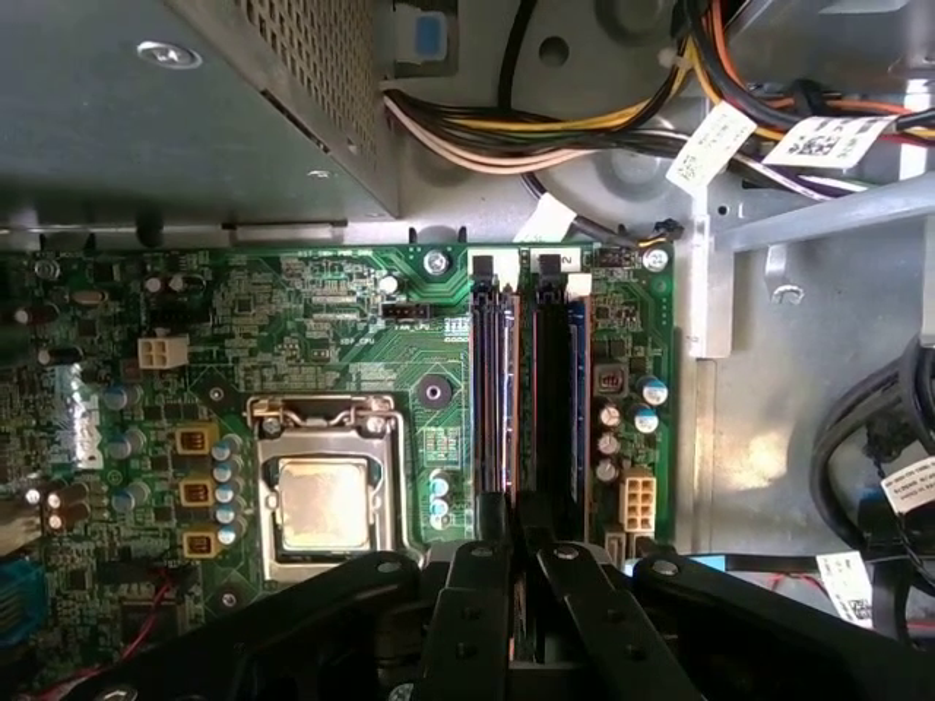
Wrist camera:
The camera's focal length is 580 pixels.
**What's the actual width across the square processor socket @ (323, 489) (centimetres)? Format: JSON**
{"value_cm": 3.1}

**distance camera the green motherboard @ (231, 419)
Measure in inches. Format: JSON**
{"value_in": 7.8}

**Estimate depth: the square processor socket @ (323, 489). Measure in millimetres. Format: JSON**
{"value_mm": 196}

